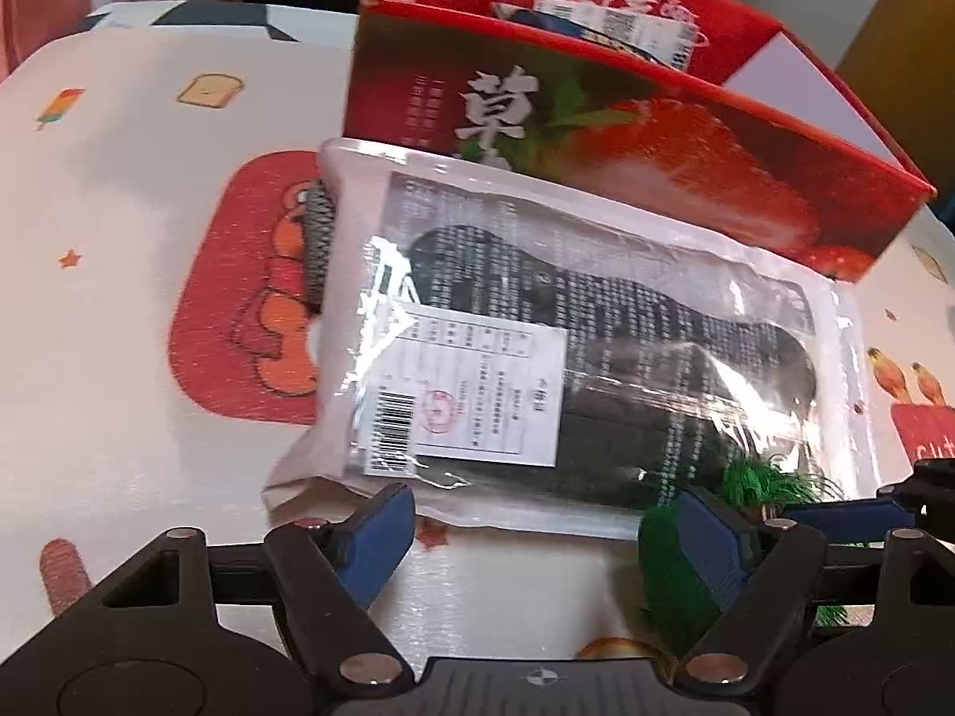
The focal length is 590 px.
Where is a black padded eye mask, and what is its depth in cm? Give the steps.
Position in the image: (649, 416)
Edges: (555, 495), (626, 281)
Size in pixels = √((626 - 555)² + (495 - 281)²) = 225 px
Actual size ≈ 8.9 cm
Depth = focal length · actual size / size in pixels = 590 · 8.9 / 225 = 23.3 cm
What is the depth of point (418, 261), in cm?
20.3
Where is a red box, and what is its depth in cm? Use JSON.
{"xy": [820, 189], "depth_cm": 26.5}
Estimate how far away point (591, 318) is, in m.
0.223
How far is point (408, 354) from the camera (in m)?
0.193
